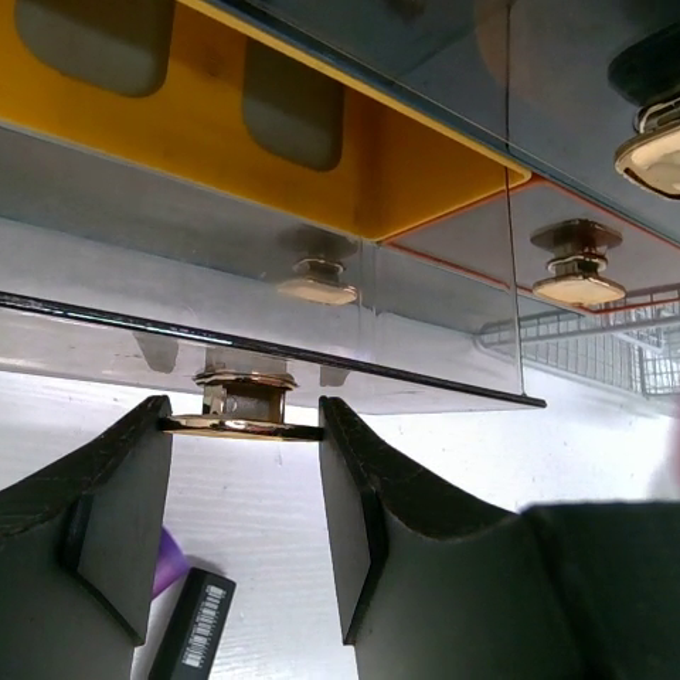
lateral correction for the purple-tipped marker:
left
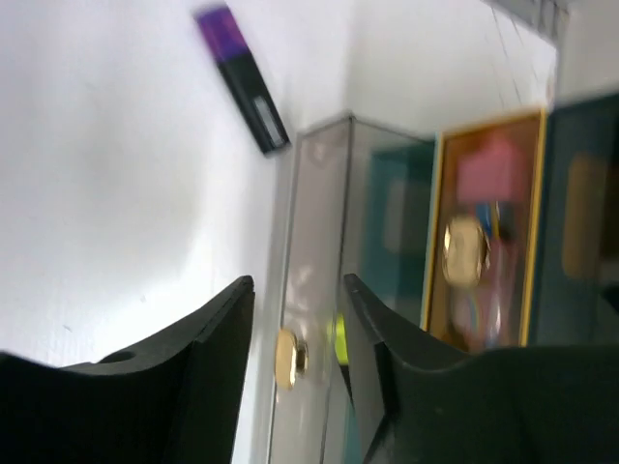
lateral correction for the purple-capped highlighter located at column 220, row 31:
left
